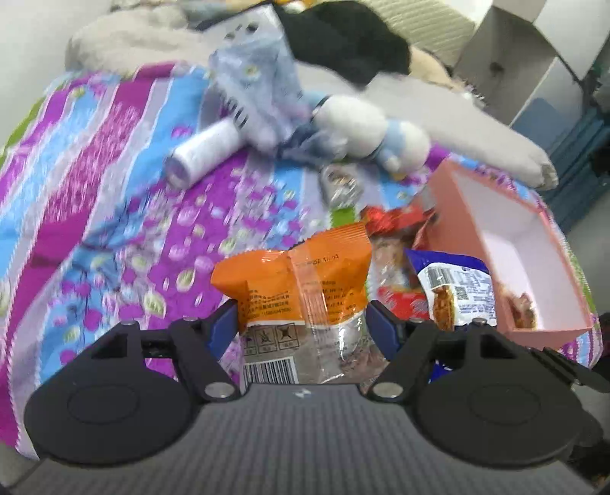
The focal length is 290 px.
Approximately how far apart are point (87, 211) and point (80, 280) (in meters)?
0.108

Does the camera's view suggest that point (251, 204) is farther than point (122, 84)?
No

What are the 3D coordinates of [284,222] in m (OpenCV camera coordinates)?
(-0.026, -0.024, 0.397)

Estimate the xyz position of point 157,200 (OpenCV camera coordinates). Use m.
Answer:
(-0.199, -0.052, 0.351)

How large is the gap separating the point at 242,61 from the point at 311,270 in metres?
0.425

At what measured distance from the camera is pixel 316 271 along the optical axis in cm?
14.7

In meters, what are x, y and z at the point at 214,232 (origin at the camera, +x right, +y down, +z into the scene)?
(-0.111, -0.009, 0.343)

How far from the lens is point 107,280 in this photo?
0.251 metres

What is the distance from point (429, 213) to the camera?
0.433 meters

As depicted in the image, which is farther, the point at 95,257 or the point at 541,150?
the point at 541,150

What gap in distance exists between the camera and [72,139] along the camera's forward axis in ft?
1.148

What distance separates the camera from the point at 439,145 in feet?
2.065

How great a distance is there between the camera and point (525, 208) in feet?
1.625

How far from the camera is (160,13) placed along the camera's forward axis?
57.1 cm

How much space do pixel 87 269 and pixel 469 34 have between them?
7.898 feet

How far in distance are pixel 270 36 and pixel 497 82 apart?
222.2 centimetres

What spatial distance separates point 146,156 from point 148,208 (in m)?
0.090

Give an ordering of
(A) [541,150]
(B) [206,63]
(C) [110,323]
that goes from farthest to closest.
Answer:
1. (A) [541,150]
2. (B) [206,63]
3. (C) [110,323]

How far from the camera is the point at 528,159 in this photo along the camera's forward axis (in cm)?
84.0

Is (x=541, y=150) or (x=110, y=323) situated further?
(x=541, y=150)

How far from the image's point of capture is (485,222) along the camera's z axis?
538mm

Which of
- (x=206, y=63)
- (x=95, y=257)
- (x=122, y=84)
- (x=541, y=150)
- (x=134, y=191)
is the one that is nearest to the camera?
(x=95, y=257)

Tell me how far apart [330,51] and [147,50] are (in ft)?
1.588
